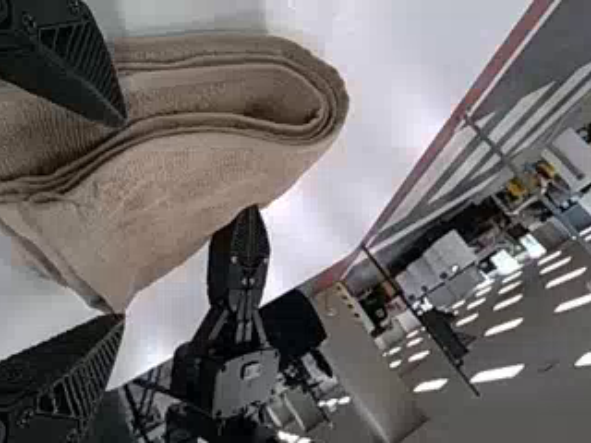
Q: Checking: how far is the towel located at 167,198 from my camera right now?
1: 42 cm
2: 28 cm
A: 2
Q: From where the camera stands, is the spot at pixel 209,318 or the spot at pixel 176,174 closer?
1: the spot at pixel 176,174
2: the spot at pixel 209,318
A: 1
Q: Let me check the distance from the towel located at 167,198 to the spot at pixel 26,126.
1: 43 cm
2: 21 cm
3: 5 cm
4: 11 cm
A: 4
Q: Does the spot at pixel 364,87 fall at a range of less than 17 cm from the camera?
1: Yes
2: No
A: 2
